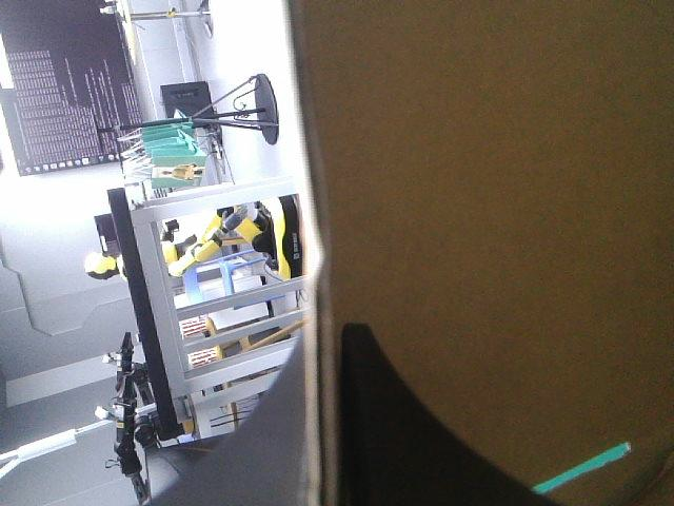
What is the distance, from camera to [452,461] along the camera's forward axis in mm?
67

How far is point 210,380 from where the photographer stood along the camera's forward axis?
1.954m

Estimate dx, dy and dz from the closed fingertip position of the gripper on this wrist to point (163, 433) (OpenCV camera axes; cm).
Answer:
(-60.5, 70.9, 175.7)

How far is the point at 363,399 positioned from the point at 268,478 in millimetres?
26

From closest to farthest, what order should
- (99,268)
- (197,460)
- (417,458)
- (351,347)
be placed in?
1. (417,458)
2. (351,347)
3. (197,460)
4. (99,268)

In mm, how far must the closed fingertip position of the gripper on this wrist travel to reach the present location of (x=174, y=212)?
1900

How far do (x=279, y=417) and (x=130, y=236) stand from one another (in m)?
1.916

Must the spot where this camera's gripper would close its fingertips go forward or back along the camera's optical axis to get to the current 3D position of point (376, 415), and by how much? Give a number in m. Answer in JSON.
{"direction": "back", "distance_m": 0.040}

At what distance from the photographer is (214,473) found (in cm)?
6.5

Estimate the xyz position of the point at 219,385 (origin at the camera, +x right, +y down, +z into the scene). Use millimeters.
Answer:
(-447, 628, 2069)

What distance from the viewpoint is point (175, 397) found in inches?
75.34

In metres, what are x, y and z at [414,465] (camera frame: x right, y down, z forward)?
(0.010, 0.030, 0.066)

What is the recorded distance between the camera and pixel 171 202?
6.317 ft

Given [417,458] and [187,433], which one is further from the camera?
[187,433]

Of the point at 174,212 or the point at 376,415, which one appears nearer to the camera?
the point at 376,415

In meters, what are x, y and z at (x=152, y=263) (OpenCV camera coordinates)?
(-0.656, 0.132, 1.902)

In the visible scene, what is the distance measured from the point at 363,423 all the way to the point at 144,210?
1.944 metres

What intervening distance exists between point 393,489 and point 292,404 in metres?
0.026

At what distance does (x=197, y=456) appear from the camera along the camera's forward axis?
1738 mm

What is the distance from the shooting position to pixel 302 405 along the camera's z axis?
8.4 cm

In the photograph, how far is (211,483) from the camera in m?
0.062

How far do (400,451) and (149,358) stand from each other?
1.950 metres

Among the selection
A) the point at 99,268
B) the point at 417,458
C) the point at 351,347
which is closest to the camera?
the point at 417,458

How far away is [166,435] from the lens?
1.877 metres

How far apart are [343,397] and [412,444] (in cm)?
3.1

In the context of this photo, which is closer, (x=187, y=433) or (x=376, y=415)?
(x=376, y=415)
